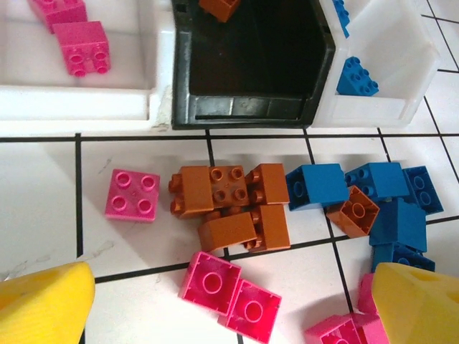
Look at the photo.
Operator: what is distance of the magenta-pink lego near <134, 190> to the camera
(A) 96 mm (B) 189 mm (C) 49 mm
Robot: (B)
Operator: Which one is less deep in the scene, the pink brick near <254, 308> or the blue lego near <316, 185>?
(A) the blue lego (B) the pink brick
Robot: (B)
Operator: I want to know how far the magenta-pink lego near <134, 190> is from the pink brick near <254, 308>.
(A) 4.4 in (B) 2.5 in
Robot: (A)
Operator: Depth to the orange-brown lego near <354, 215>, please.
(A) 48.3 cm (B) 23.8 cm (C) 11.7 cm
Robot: (B)
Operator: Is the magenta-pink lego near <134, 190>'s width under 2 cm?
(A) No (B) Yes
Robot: (A)
